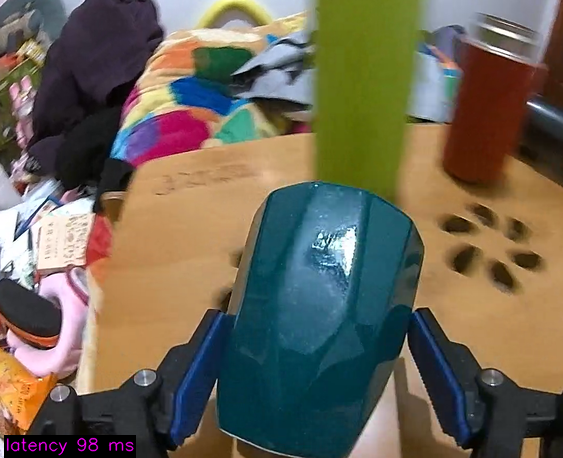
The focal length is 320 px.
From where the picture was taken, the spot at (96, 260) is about 37 centimeters away.
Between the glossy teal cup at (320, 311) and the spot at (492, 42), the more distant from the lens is the spot at (492, 42).
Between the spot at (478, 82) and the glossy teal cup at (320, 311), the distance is 18 centimeters.
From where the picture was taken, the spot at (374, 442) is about 11 centimeters away.
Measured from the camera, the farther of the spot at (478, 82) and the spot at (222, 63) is the spot at (222, 63).
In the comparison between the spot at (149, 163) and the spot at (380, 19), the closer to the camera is the spot at (380, 19).
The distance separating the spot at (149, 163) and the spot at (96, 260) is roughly 19 centimeters.
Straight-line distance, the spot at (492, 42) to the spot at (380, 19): 9 centimeters.
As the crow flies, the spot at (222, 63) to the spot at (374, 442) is 70 centimeters.
